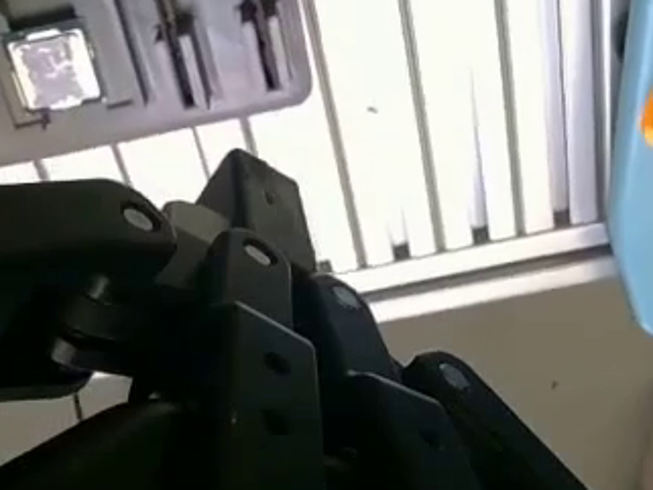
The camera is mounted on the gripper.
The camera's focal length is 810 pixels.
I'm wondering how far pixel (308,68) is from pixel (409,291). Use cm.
About 13.7 centimeters.
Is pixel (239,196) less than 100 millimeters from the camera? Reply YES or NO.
NO.
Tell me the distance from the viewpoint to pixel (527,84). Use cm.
About 37.3 centimeters.
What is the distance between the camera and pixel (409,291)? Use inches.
About 16.8 inches.
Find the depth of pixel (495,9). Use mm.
About 353 millimeters.
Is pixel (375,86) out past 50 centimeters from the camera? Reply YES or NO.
NO.
